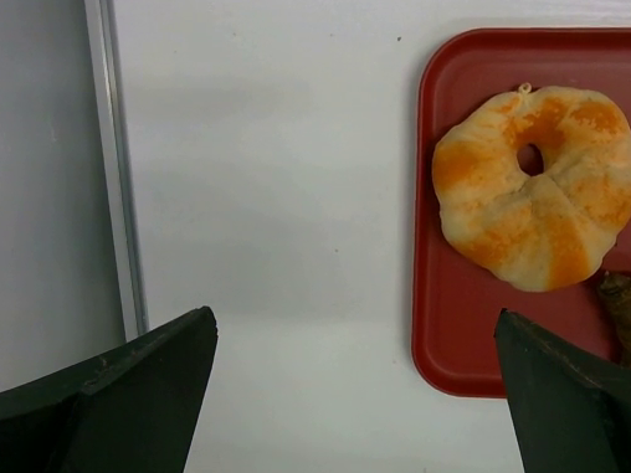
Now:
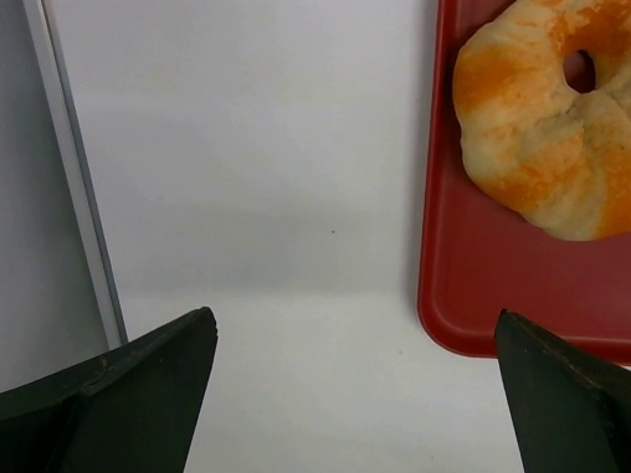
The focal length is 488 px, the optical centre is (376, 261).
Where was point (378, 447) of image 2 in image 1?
[374, 457]
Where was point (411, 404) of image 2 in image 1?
[404, 412]
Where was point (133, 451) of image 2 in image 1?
on the gripper
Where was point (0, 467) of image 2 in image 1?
on the gripper
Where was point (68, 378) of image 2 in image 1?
on the gripper
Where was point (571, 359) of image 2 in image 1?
on the gripper
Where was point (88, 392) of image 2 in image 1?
on the gripper
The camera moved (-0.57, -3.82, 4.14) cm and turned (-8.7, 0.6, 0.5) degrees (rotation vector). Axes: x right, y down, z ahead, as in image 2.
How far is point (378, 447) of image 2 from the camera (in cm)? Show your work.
In image 1: (374, 457)
Lens distortion: small
With the camera's turn undone = (374, 457) rotated by (8.7, -0.6, -0.5) degrees = (370, 375)
Disparity in y = 375 - 447 = -72 px
Pixels from centre = 375 - 261 = 114 px
Depth = (focal length · move down - pixels from centre · move ahead) / disparity = (488 · (-3.82) - 114 · 4.14) / (-72) = (-1864.16 - 471.96) / (-72) = -2336.12 / (-72) = 32.4 cm
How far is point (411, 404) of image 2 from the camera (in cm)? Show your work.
In image 1: (404, 412)
Lens distortion: small
With the camera's turn undone = (404, 412) rotated by (8.7, -0.6, -0.5) degrees = (399, 334)
Disparity in y = 334 - 404 = -70 px
Pixels from centre = 334 - 261 = 73 px
Depth = (focal length · move down - pixels from centre · move ahead) / disparity = (488 · (-3.82) - 73 · 4.14) / (-70) = (-1864.16 - 302.22) / (-70) = -2166.38 / (-70) = 30.9 cm
